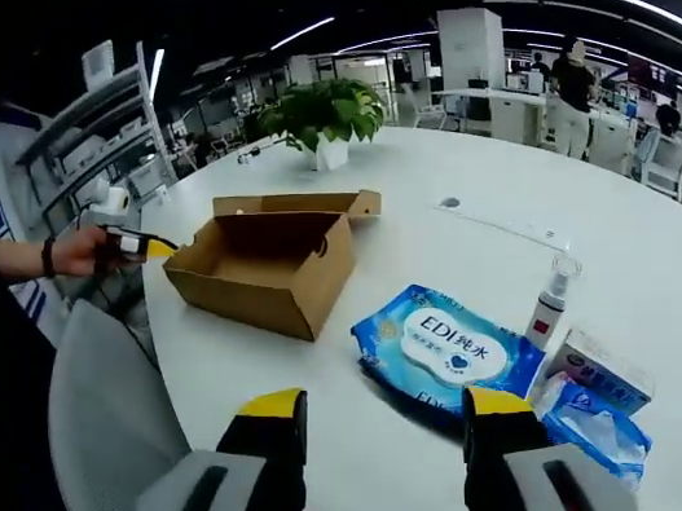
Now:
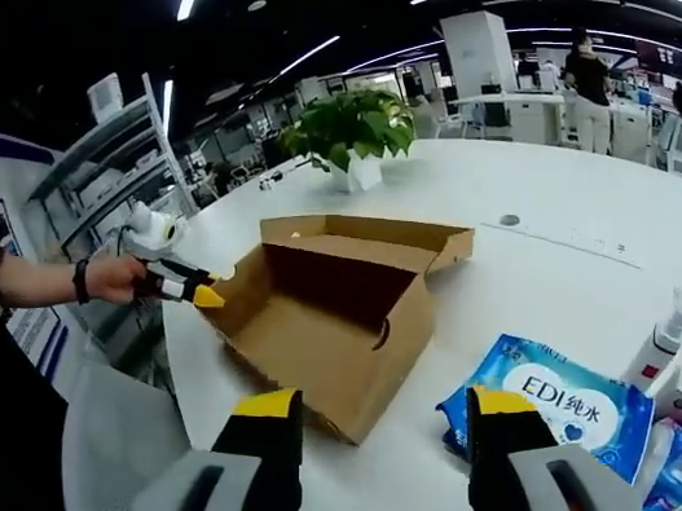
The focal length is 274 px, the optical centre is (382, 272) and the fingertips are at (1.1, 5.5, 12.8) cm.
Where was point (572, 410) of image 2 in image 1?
[461, 346]
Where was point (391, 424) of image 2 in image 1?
[318, 347]
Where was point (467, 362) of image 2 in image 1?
[378, 301]
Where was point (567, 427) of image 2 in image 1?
[454, 357]
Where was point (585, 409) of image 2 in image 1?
[474, 347]
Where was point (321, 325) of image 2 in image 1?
[262, 274]
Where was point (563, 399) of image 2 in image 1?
[454, 336]
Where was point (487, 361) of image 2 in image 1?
[395, 302]
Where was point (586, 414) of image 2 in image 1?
[474, 351]
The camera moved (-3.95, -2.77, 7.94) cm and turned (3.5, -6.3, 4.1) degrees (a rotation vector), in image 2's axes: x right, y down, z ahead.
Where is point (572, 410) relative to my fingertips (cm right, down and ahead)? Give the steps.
Same point in image 1: (461, 346)
Lens distortion: too large to triangulate
Depth by eye ≈ 15.2 cm
Right of the camera ≈ 14.6 cm
Down from the camera ≈ 10.6 cm
From the fingertips = (right, down, depth) - fingertips = (14.6, 10.6, 15.2) - (1.1, 5.5, 12.8) = (13.5, 5.1, 2.4) cm
If I closed now, would that point be between the fingertips? no
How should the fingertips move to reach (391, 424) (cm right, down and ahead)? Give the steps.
Same point in image 1: (318, 347)
Lens distortion: too large to triangulate
Depth by eye ≈ 23.0 cm
Right of the camera ≈ 0.8 cm
Down from the camera ≈ 14.5 cm
From the fingertips = (right, down, depth) - fingertips = (0.8, 14.5, 23.0) - (1.1, 5.5, 12.8) = (-0.3, 9.0, 10.2) cm
If I closed now, would that point be between the fingertips? no
